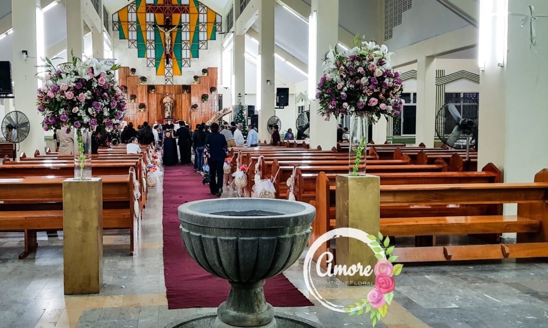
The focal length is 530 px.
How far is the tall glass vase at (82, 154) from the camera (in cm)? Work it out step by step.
Opposite edges: (83, 128), (82, 180)
Real size ≈ 39.2 cm
Apparent size = sqrt((83 - 82)^2 + (180 - 128)^2) = 52 px
Distance = focal length * real size / apparent size = 530 * 39.2 / 52 = 399.5 cm
